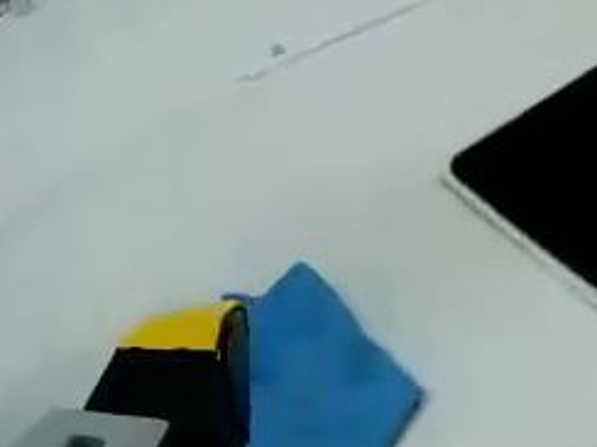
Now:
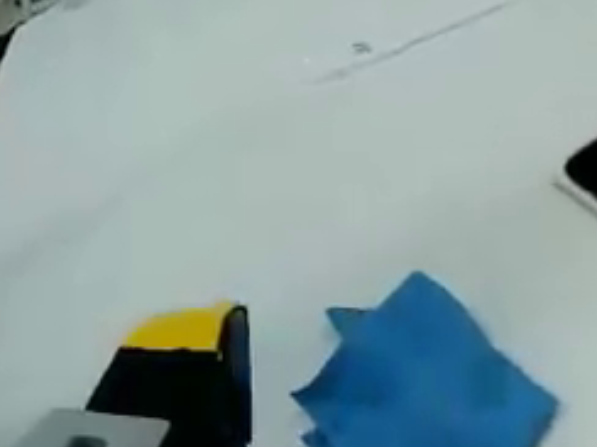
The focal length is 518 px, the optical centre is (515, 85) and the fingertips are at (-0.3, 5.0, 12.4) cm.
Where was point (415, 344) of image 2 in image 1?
[296, 330]
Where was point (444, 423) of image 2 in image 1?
[319, 406]
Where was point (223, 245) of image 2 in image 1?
[152, 241]
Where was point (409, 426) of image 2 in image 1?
[289, 407]
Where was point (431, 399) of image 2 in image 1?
[309, 383]
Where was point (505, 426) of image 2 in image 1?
[375, 411]
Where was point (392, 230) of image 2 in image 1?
[292, 225]
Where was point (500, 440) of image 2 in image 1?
[370, 424]
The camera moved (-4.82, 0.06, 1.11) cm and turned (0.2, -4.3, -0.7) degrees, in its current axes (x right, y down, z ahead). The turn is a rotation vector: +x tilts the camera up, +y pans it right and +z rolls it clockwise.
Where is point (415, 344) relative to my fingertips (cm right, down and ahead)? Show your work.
In image 1: (296, 330)
Lens distortion: too large to triangulate
Depth ≈ 21.9 cm
Right of the camera ≈ -4.7 cm
Down from the camera ≈ 12.2 cm
Offset = (right, down, depth) - fingertips = (-4.7, 12.2, 21.9) - (-0.3, 5.0, 12.4) = (-4.4, 7.2, 9.5) cm
Between the fingers? no
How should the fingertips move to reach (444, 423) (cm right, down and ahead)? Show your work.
In image 1: (319, 406)
Lens distortion: too large to triangulate
Depth ≈ 19.4 cm
Right of the camera ≈ -3.2 cm
Down from the camera ≈ 15.1 cm
Offset = (right, down, depth) - fingertips = (-3.2, 15.1, 19.4) - (-0.3, 5.0, 12.4) = (-2.9, 10.1, 7.0) cm
Between the fingers? no
